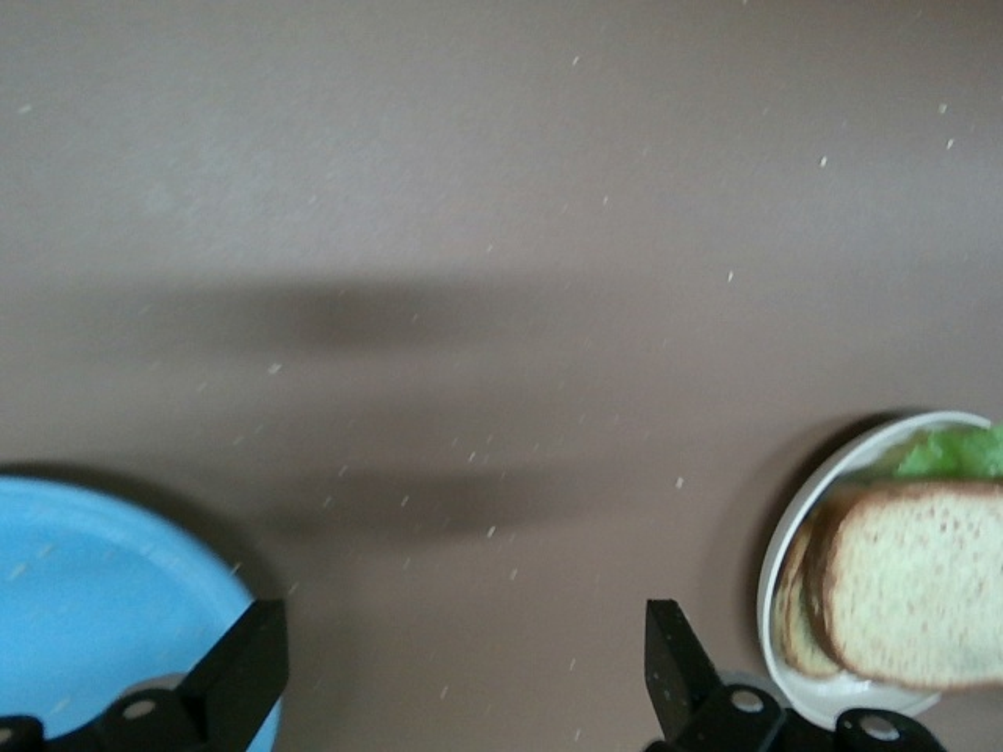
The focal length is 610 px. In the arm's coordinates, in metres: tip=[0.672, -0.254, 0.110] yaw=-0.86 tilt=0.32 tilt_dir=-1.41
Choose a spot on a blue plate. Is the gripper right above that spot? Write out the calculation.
Blue plate: pixel (116, 602)
Spot straight below the gripper: (410, 455)
Offset right in the image: about -0.124 m
Offset up in the image: about -0.044 m
Image right, in the arm's axes = (cos(yaw), sin(yaw)) = (cos(-0.86), sin(-0.86)) = (0.652, -0.758)
Image up, in the arm's axes = (-sin(yaw), cos(yaw)) = (0.758, 0.652)
Move = offset right * image right + offset up * image up = -0.124 * (0.652, -0.758) + (-0.044) * (0.758, 0.652) = (-0.114, 0.065) m
New position = tip + move = (0.672, -0.254) + (-0.114, 0.065) = (0.558, -0.189) m
Length of the move = sqrt((-0.114)^2 + 0.065^2) = 0.131 m
Lined up (within 0.02 m)? 0.131 >= 0.02, so no
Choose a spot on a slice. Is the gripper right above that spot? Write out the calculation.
Slice: pixel (906, 560)
Spot straight below the gripper: (410, 455)
Offset right in the image: about 0.257 m
Offset up in the image: about -0.076 m
Image right, in the arm's axes = (cos(yaw), sin(yaw)) = (cos(-0.86), sin(-0.86)) = (0.652, -0.758)
Image up, in the arm's axes = (-sin(yaw), cos(yaw)) = (0.758, 0.652)
Move = offset right * image right + offset up * image up = 0.257 * (0.652, -0.758) + (-0.076) * (0.758, 0.652) = (0.110, -0.244) m
New position = tip + move = (0.672, -0.254) + (0.110, -0.244) = (0.782, -0.498) m
Length of the move = sqrt(0.110^2 + (-0.244)^2) = 0.268 m
Lined up (within 0.02 m)? 0.268 >= 0.02, so no
